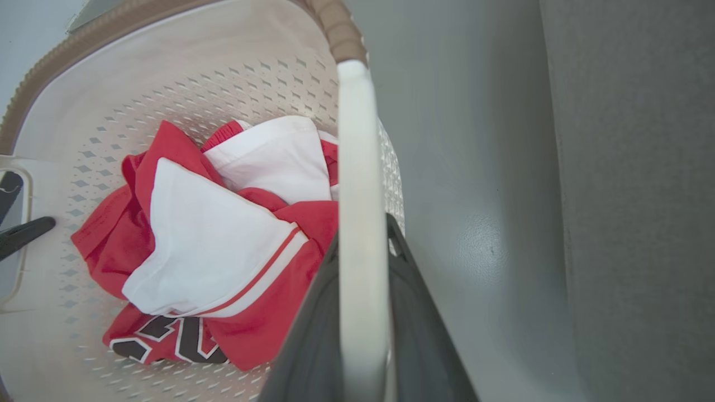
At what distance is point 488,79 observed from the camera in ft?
0.706

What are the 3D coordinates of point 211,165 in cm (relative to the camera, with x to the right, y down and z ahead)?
(-11.3, -2.5, 20.9)

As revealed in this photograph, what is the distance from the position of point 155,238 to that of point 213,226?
4.9cm

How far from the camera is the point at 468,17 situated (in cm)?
22.3

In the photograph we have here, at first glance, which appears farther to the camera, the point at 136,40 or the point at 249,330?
the point at 249,330

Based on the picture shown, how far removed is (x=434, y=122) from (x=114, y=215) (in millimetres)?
272

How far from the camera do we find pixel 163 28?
134 mm

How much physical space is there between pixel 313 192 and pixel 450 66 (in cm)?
15.3

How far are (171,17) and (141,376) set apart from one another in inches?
9.10

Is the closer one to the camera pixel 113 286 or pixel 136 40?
pixel 136 40

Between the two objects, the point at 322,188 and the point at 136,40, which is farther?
the point at 322,188

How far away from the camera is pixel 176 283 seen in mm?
195

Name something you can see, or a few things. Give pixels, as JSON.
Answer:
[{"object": "handle", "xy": [360, 167]}]

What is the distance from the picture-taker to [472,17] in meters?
0.222

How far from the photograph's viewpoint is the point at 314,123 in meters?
0.205

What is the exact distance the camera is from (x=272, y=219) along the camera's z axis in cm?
18.9

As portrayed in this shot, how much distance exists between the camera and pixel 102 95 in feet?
0.575

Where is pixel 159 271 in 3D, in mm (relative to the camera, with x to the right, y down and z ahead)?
(-146, 53, 195)
